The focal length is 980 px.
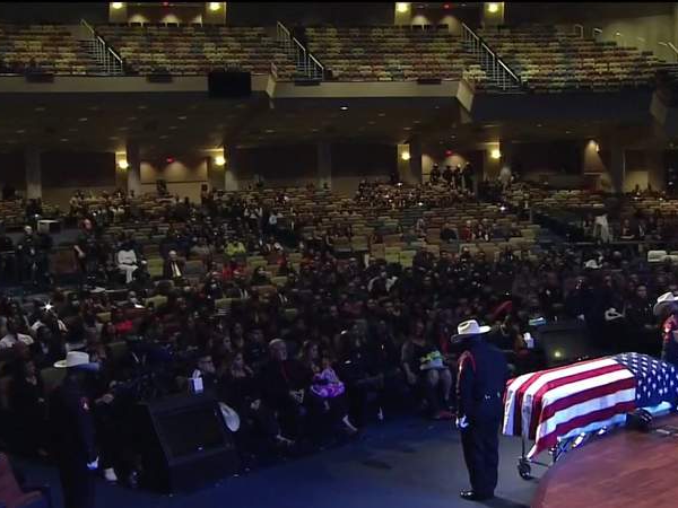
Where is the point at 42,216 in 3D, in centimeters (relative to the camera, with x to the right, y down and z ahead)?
(-761, -97, 2513)

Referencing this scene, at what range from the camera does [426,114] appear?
30.8 meters

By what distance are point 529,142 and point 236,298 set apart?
23467mm

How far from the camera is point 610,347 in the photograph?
14.1 meters

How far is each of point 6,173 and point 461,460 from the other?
89.1 feet

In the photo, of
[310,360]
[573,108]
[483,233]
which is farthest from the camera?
[573,108]

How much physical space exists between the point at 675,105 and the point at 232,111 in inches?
507

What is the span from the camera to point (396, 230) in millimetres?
24596

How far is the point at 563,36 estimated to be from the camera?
33858mm

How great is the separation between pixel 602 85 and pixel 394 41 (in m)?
7.18

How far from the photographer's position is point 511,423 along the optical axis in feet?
28.9

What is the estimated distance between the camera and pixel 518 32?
33.6m

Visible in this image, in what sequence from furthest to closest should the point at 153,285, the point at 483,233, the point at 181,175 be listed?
1. the point at 181,175
2. the point at 483,233
3. the point at 153,285

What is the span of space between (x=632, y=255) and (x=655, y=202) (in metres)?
8.53

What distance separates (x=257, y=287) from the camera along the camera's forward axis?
17.3m

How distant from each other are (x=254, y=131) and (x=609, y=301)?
64.6 feet

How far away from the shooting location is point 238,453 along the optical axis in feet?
31.1

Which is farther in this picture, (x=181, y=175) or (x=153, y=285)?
(x=181, y=175)

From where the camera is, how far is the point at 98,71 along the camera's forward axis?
85.0 ft

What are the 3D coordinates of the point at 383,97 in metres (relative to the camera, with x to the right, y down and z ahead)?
(1.31, -4.60, 28.72)

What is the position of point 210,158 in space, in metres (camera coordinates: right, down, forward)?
(-4.64, -3.45, 35.36)

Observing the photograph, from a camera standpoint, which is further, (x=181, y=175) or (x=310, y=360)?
(x=181, y=175)
